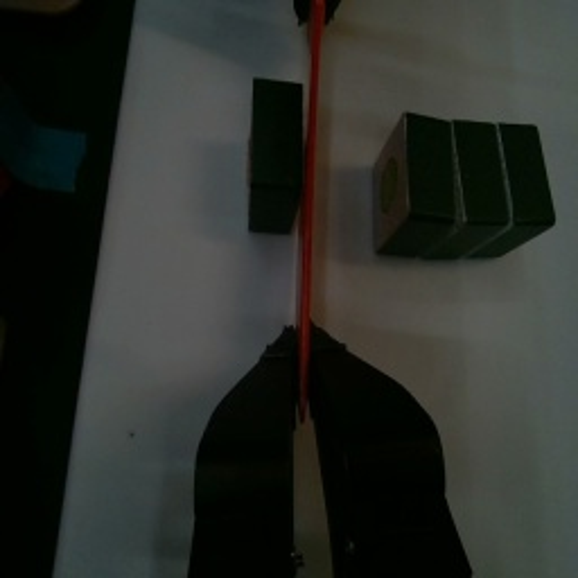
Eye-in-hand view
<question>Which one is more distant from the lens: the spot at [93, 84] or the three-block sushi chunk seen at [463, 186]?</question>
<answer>The spot at [93, 84].</answer>
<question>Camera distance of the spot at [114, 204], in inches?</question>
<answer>6.2in.</answer>
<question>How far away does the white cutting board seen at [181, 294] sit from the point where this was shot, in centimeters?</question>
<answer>15.2cm.</answer>
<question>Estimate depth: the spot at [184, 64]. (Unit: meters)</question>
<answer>0.175m.</answer>
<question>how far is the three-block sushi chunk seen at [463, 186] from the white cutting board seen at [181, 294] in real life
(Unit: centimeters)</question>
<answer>12.2cm.</answer>
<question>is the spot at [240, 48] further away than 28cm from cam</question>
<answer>No.</answer>
